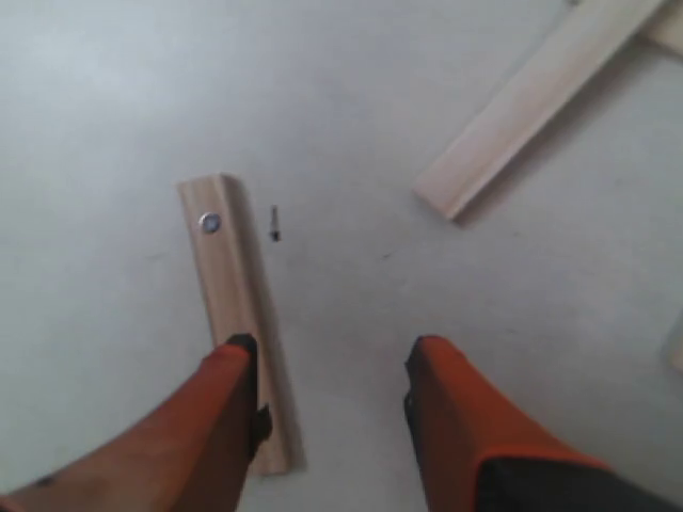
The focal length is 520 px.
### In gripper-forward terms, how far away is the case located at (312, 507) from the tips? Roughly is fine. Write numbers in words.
Not in view.

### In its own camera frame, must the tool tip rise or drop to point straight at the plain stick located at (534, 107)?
Up.

